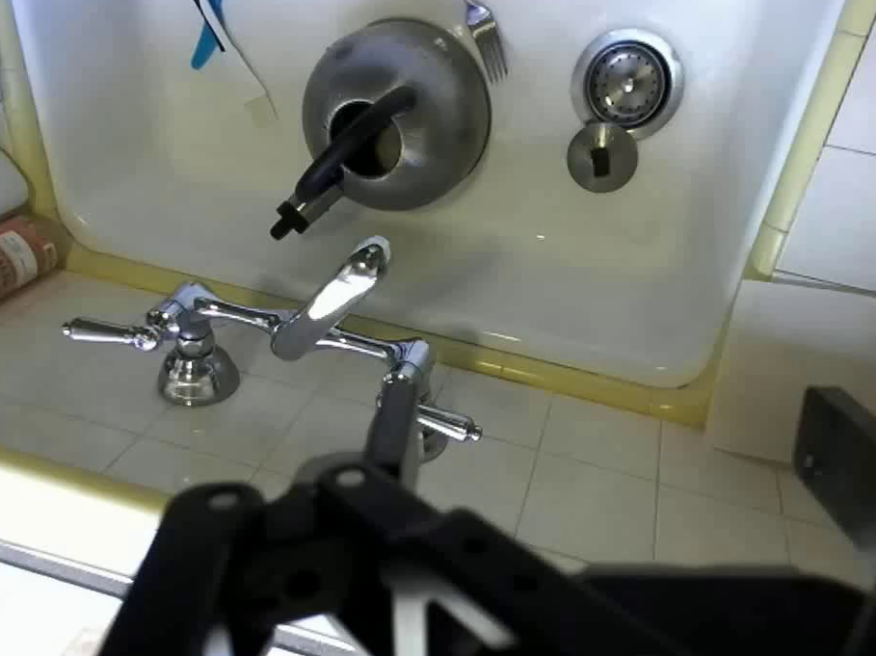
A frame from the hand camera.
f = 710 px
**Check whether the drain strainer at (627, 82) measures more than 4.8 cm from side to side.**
Yes.

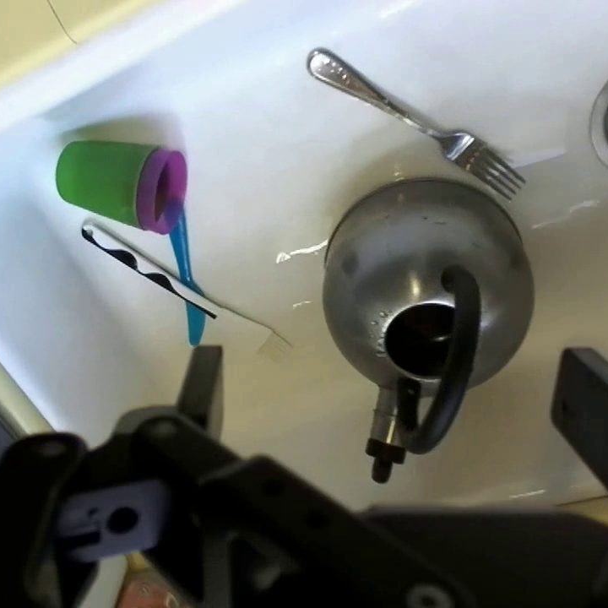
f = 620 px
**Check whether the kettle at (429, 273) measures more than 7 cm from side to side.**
Yes.

